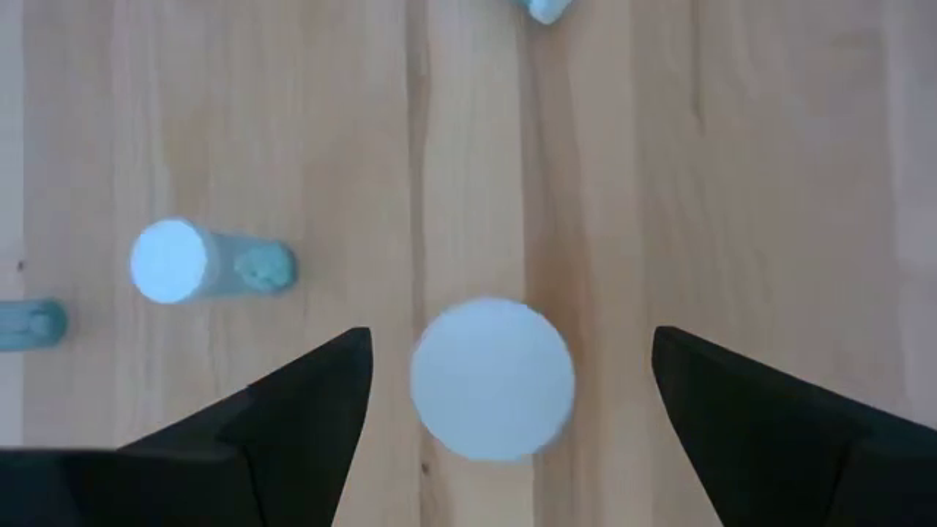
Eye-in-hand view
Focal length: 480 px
Along the gripper's pointing direction, would the white cap @ <492, 378> lie beyond a 3 centimetres advance? Write 1 for yes and 0 for no.
0
To center the white cap @ <492, 378> on the gripper's axis, what sideways and vertical motion is required? Measure in cm. Positive means right and down.
(-0.5, 1.9)
